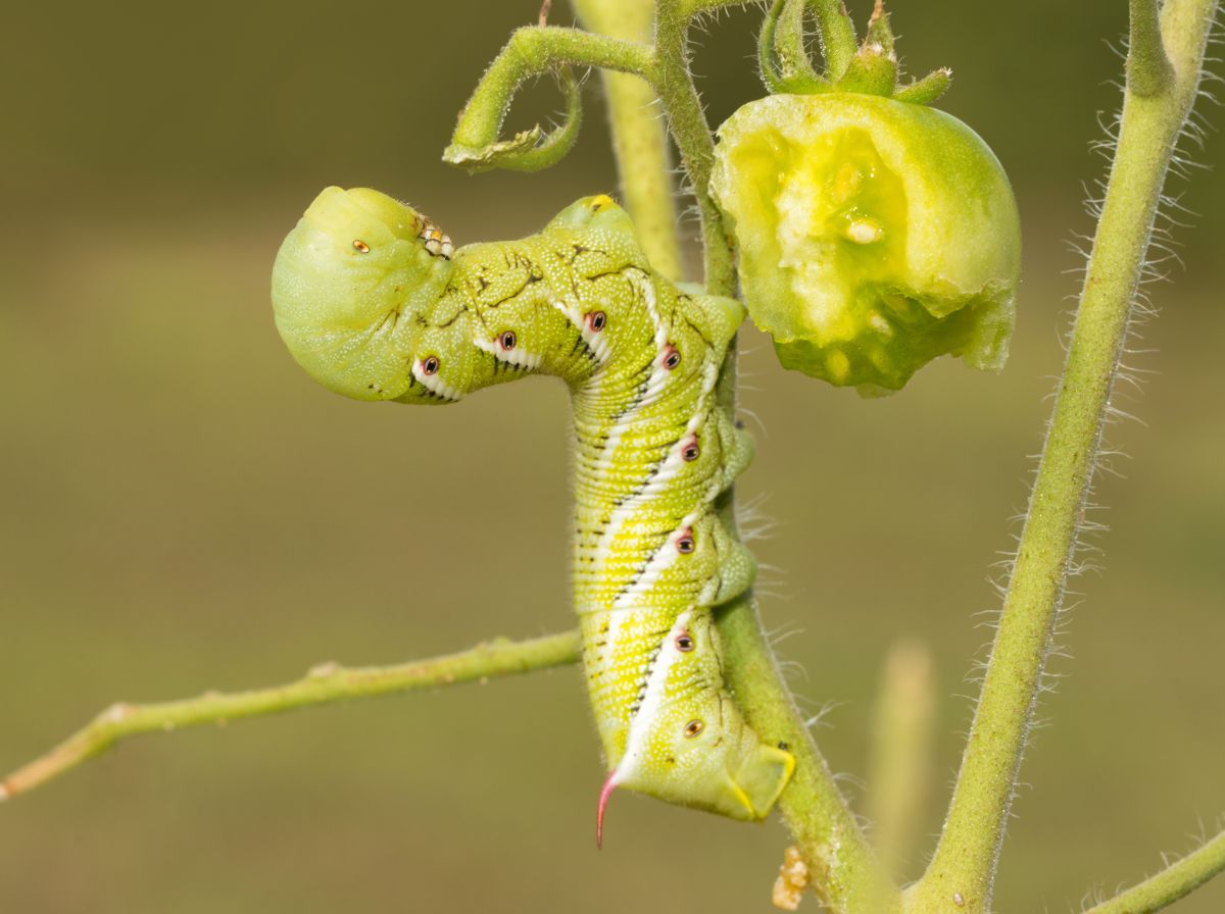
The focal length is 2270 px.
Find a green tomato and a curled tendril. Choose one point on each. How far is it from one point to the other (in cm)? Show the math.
Green tomato: pixel (870, 237), depth ≈ 19.7 cm
Curled tendril: pixel (526, 67), depth ≈ 19.2 cm
Gap in the image plane ≈ 3.3 cm
Depth gap = 19.7 - 19.2 = 0.5 cm
Straight-line distance = √(gap in the image plane² + depth gap²) = √(3.3² + 0.5²) = 3.3 cm
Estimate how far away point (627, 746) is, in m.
0.234
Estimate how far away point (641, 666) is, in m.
0.234
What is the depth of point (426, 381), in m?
0.219
